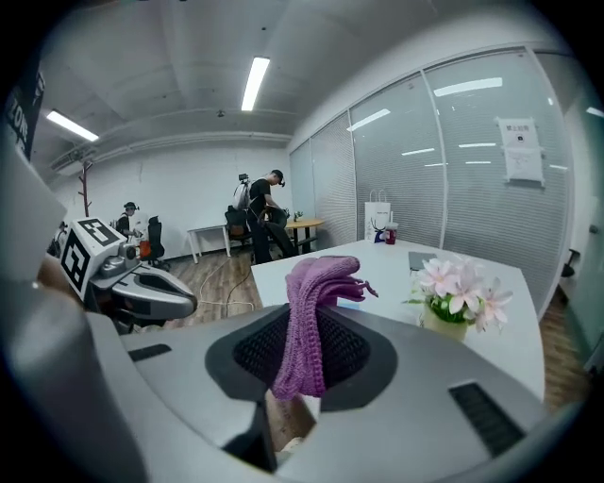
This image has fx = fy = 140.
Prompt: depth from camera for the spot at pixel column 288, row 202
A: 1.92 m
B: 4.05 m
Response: B: 4.05 m

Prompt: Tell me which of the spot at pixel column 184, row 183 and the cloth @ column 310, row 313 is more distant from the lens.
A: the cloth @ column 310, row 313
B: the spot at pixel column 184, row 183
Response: B: the spot at pixel column 184, row 183

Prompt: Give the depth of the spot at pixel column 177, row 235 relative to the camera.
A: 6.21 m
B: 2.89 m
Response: B: 2.89 m

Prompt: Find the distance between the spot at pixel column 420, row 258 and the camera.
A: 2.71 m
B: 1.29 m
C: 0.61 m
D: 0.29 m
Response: C: 0.61 m

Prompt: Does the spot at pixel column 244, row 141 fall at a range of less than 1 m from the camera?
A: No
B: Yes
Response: A: No

